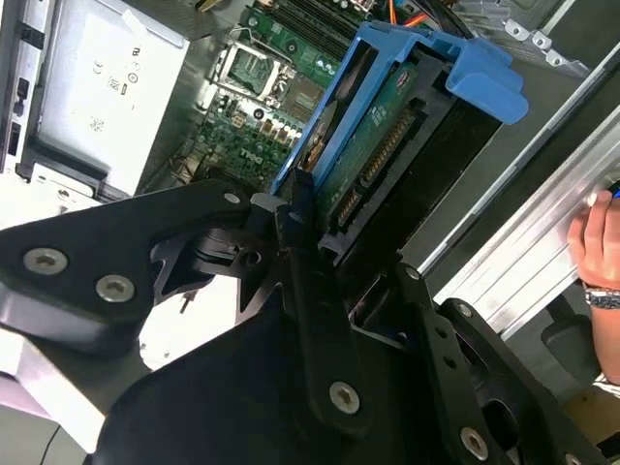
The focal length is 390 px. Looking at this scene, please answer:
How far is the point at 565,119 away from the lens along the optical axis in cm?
25.4

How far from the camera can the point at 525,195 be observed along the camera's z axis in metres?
0.28

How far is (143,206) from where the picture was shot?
9.0cm

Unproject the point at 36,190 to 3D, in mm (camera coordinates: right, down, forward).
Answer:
(-206, -31, 288)

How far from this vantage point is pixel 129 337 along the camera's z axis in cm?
6.6

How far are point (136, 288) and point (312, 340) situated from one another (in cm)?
3.4

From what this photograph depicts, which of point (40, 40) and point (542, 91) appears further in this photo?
point (542, 91)

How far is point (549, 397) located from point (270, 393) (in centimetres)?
7.1

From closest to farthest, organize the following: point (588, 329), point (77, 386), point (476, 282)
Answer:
point (77, 386) → point (476, 282) → point (588, 329)

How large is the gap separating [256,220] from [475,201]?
23.1 centimetres

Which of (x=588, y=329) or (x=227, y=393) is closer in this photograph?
(x=227, y=393)

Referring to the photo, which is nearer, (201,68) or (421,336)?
(421,336)

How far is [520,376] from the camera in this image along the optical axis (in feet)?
0.32

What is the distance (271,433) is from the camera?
0.06 meters

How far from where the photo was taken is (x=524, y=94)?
32.1cm

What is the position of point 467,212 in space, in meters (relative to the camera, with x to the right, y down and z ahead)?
(0.123, -0.014, 0.297)

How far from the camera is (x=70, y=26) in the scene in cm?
24.1

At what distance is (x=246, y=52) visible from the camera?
377 millimetres

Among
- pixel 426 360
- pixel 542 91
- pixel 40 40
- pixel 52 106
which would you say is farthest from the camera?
pixel 542 91

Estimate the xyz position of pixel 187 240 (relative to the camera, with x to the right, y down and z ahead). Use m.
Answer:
(-0.030, 0.003, 0.097)

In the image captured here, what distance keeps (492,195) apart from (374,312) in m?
0.21

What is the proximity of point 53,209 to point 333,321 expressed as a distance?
312 millimetres

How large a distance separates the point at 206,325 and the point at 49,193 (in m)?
0.36
